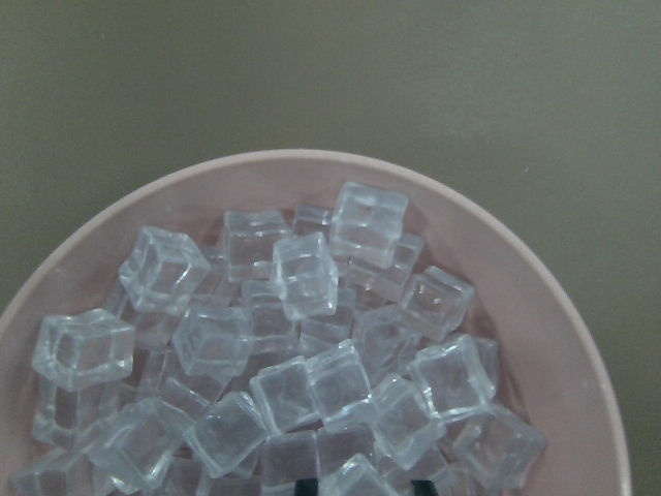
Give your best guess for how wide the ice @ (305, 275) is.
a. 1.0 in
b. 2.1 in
a. 1.0 in
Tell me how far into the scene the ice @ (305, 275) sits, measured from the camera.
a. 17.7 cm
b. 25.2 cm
a. 17.7 cm
